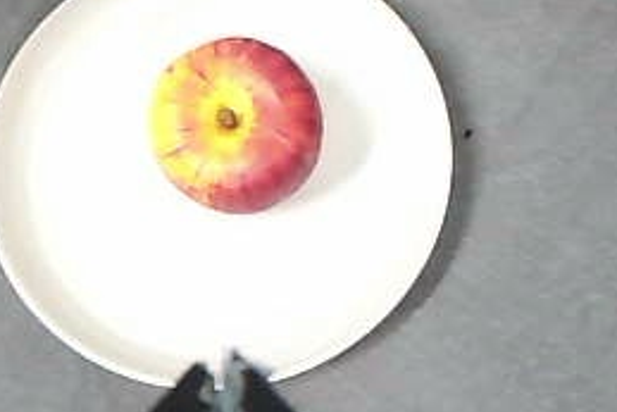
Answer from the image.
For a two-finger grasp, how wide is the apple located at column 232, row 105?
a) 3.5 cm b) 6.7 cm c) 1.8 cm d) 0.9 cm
b) 6.7 cm
